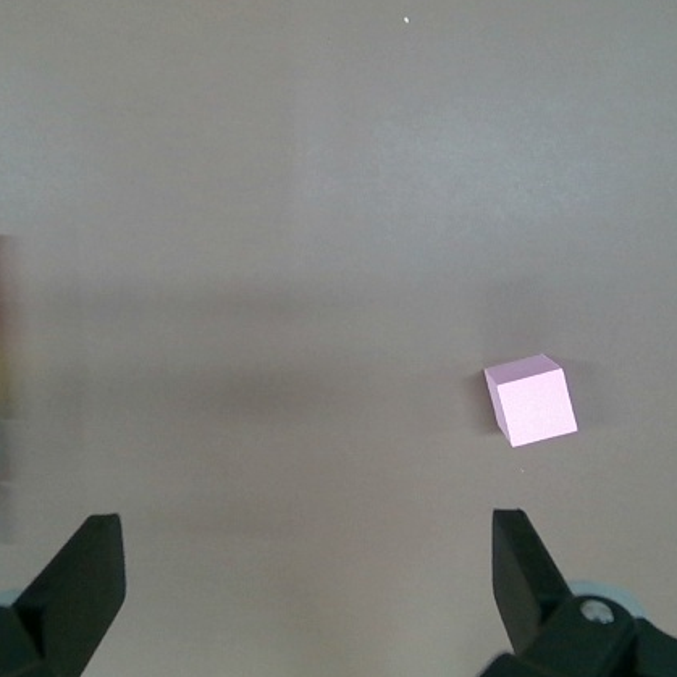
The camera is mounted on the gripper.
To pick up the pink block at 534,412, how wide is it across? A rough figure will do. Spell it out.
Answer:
Seven centimetres.
